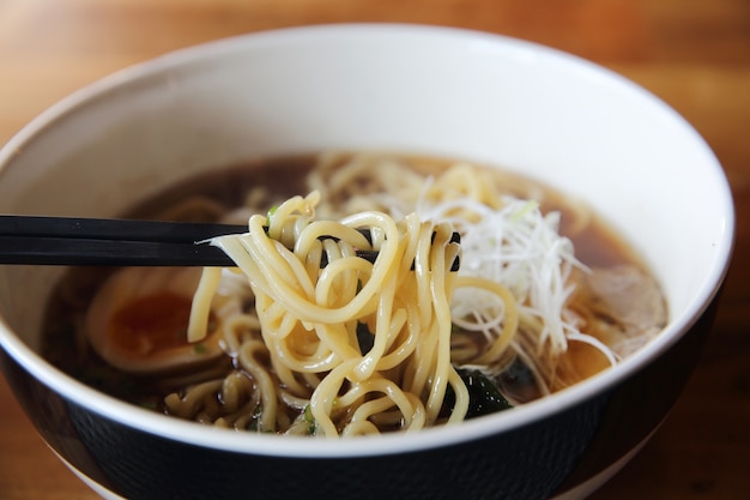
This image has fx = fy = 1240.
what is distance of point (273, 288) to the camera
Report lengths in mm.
315 mm, roughly.
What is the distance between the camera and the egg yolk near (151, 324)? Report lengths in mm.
Maybe 372 mm.
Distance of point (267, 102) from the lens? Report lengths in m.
Close to 0.431 m.
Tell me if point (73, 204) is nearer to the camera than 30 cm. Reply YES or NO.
NO
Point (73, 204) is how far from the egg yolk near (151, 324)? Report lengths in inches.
Just about 1.9 in.
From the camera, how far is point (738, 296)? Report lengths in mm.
Around 378 mm.
